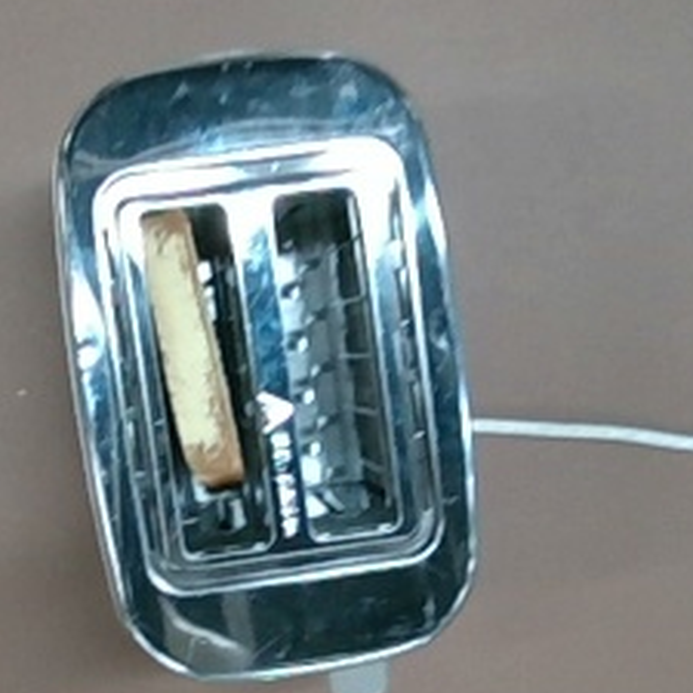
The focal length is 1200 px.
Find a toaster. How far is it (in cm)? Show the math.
Pixel: (254, 254)
Edges: (222, 58), (310, 668)
Apparent span = sqrt((310 - 222)**2 + (668 - 58)**2) = 616 px
True span ~ 24.2 cm
Depth = focal length * true span / apparent span = 1200 * 24.2 / 616 = 47.1 cm
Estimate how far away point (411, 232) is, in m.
0.470
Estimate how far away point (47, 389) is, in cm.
63.9
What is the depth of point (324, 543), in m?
0.476
